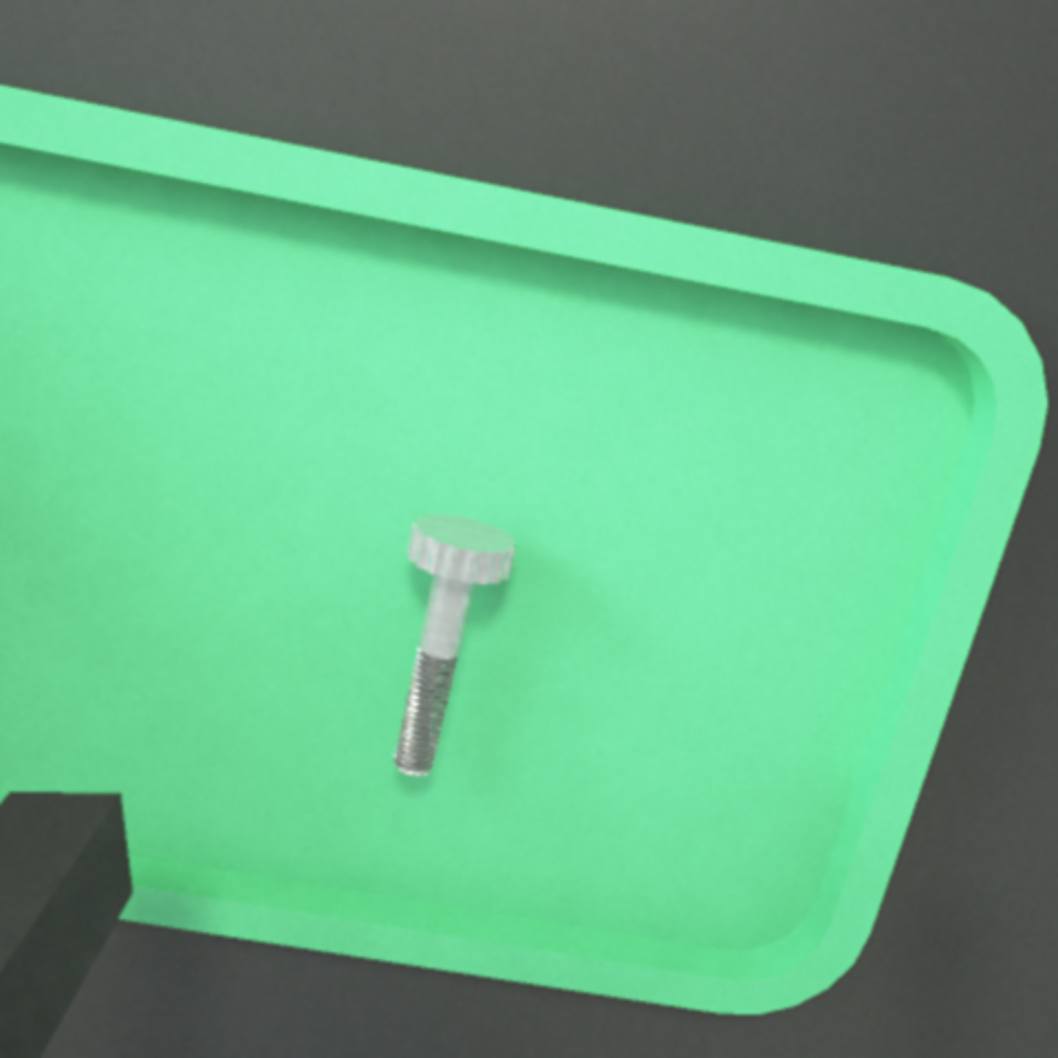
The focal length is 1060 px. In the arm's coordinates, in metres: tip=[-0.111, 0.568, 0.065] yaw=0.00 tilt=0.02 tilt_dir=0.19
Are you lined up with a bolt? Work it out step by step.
Bolt: at (455, 569)
Where the gripper would land: (586, 657)
Gap right in the image: about -0.019 m
Gap up in the image: about 0.019 m
Image right, in the arm's axes = (cos(yaw), sin(yaw)) = (cos(0.00), sin(0.00)) = (1.000, 0.000)
Image up, in the arm's axes = (-sin(yaw), cos(yaw)) = (0.000, 1.000)
Move = gap right * image right + gap up * image up = -0.019 * (1.000, 0.000) + 0.019 * (0.000, 1.000) = (-0.019, 0.019) m
New position = tip + move = (-0.111, 0.568) + (-0.019, 0.019) = (-0.130, 0.587) m
Distance to move = sqrt((-0.019)^2 + 0.019^2) = 0.027 m
Lined up (within 0.02 m)? 0.027 >= 0.02, so no
